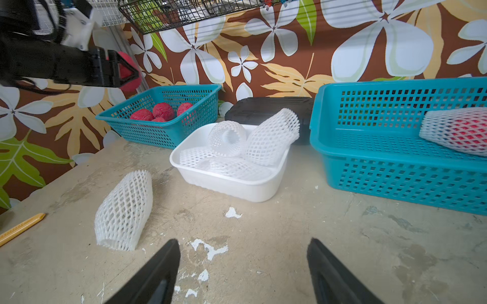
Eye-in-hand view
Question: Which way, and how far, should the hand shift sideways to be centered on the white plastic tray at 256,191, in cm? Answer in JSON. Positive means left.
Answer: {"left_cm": -2.1}

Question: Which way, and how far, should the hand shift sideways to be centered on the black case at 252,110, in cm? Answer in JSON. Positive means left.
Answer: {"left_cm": -2.4}

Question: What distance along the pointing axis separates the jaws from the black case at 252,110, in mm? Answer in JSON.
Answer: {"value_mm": 397}

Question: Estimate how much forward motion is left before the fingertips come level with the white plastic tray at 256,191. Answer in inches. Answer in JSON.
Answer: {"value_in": 6.6}

